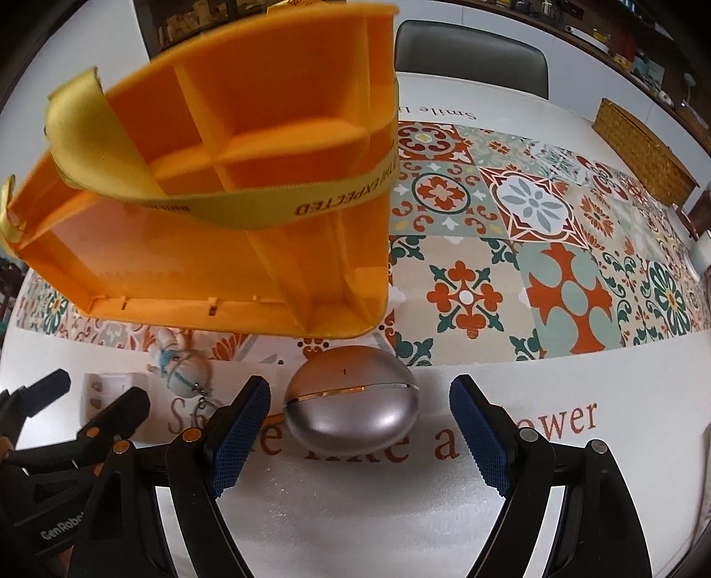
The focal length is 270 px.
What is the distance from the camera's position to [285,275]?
0.10m

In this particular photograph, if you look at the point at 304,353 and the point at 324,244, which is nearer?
the point at 324,244

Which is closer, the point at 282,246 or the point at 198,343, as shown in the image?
the point at 282,246

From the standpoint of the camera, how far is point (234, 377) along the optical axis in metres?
0.14

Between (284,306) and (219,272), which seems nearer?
(219,272)

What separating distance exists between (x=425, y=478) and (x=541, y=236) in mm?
198

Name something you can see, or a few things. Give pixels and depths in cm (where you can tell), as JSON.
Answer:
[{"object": "strap", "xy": [338, 202], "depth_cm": 7.6}, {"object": "silver egg-shaped case", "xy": [351, 403], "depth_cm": 11.1}, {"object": "wicker basket", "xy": [640, 154]}]

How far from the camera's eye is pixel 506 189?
21.1 centimetres

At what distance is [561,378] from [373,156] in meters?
0.16

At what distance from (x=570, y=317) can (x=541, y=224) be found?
0.09m

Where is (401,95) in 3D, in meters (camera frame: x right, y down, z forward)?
(0.065, -0.327, 0.330)

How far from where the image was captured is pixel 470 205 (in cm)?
20.0

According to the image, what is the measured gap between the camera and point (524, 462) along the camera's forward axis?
0.201ft

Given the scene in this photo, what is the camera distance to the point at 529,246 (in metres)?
0.18

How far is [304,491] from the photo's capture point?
11.5 centimetres

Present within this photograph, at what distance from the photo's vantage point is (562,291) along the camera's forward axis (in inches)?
6.29

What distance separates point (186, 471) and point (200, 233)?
8.6 cm

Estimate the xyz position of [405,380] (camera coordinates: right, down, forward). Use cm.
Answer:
(2.0, 3.3, 11.6)
